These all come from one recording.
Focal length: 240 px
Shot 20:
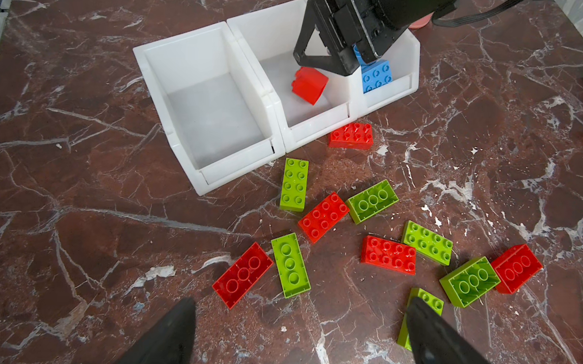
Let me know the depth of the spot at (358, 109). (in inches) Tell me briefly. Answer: About 13.6 in from the camera.
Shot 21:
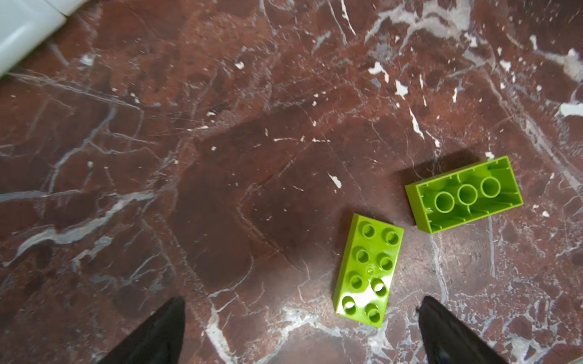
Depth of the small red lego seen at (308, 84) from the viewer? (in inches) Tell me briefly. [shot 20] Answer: I'd estimate 13.9 in.
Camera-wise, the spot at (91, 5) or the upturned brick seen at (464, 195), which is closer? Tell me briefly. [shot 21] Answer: The upturned brick seen at (464, 195) is nearer the lens.
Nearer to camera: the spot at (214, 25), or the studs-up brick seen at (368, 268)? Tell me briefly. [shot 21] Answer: That's the studs-up brick seen at (368, 268).
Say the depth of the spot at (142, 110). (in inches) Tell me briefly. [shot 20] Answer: About 14.3 in from the camera.
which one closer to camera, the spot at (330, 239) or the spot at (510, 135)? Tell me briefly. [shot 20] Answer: The spot at (330, 239) is in front.
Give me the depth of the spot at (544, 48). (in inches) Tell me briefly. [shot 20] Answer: About 19.1 in.
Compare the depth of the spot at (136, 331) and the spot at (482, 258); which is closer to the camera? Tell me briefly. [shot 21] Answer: It's the spot at (136, 331).
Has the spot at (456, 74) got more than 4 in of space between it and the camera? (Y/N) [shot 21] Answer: Y.
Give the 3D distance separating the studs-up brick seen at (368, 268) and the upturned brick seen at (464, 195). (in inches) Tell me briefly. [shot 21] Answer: Approximately 3.2 in.
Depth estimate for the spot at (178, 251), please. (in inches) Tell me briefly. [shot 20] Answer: The depth is 12.0 in.
